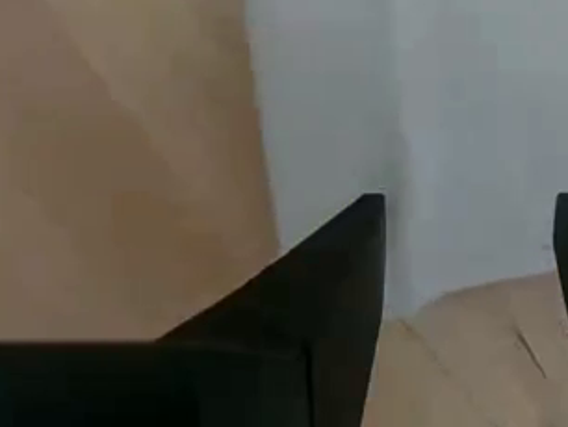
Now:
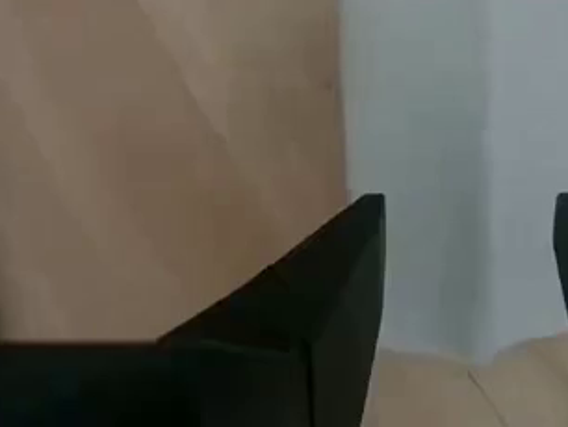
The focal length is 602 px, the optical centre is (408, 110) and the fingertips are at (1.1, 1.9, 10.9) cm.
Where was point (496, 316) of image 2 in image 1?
[421, 269]
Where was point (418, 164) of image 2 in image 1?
[337, 127]
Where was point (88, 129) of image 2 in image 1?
out of view
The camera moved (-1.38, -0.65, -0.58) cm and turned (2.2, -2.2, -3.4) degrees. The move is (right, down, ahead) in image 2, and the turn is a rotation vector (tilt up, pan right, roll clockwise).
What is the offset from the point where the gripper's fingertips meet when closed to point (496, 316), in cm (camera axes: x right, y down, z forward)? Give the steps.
In image 1: (421, 269)
Lens distortion: small
Corrected for the turn = (421, 269) rotated by (-2.2, 2.2, 3.4) degrees = (434, 295)
Disparity in x = 434 − 496 = -62 px
Pixels from centre = 434 − 408 = 26 px
Depth = (focal length × move right − pixels from centre × move ahead) / disparity = (602 × (-1.38) − 26 × (-0.58)) / (-62) = (-830.76 − (-15.08)) / (-62) = -815.68 / (-62) = 13.2 cm
Right of the camera = (x − centre x) × depth / focal length = (496 − 408) × 13.2 / 602 = 1.9 cm
Down from the camera = (y − centre y) × depth / focal length = (316 − 110) × 13.2 / 602 = 4.5 cm
Offset = (right, down, depth) − fingertips = (1.9, 4.5, 13.2) − (1.1, 1.9, 10.9) = (0.8, 2.6, 2.3) cm
Would the fingertips close on that exact spot? no
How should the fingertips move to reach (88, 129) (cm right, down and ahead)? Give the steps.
In image 1: out of view, so can't triangulate
Depth ≈ 12.2 cm
Right of the camera = (x − centre x) × depth / focal length = (88 − 408) × 12.2 / 602 = -6.5 cm
Down from the camera = (y − centre y) × depth / focal length = (129 − 110) × 12.2 / 602 = 0.4 cm
Offset = (right, down, depth) − fingertips = (-6.5, 0.4, 12.2) − (1.1, 1.9, 10.9) = (-7.6, -1.5, 1.3) cm
Would the fingertips close on that exact spot? no
